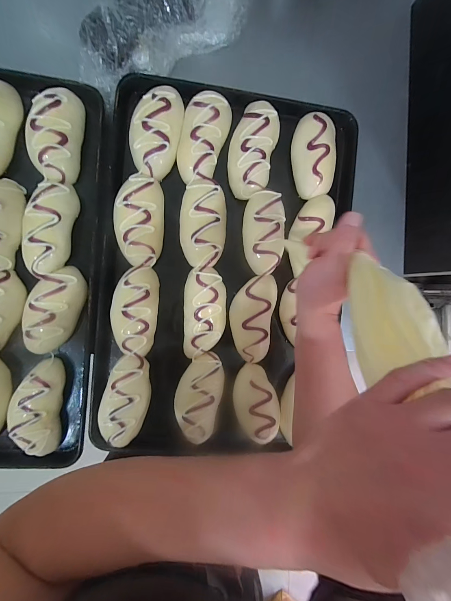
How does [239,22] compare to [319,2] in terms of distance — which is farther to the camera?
[319,2]

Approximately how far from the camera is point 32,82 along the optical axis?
42.9cm

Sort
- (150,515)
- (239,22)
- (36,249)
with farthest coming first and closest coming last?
(239,22) > (36,249) > (150,515)

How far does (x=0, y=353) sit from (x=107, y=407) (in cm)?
18.5

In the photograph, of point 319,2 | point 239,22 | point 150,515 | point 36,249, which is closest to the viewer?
point 150,515

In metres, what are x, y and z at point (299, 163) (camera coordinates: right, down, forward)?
(0.125, -0.231, 0.461)

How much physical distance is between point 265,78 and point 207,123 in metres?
0.249

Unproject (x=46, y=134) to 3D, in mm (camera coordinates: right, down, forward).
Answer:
(-258, -240, 395)

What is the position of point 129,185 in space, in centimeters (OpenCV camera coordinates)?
(-14.8, -17.6, 42.0)

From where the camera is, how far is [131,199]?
406 millimetres

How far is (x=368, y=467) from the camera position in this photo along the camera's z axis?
14.5cm

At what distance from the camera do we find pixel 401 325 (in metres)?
0.207

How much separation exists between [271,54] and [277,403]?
2.231ft

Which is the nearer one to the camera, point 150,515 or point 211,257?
point 150,515

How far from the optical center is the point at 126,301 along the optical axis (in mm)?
418

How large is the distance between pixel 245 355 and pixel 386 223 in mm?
369

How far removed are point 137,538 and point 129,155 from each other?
477 mm

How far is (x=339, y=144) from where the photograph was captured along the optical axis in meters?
0.485

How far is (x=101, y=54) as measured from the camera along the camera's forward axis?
393mm

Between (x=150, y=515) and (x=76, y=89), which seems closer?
(x=150, y=515)

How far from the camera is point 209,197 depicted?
427mm

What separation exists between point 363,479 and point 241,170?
1.396 feet

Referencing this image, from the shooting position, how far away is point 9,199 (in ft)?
1.343
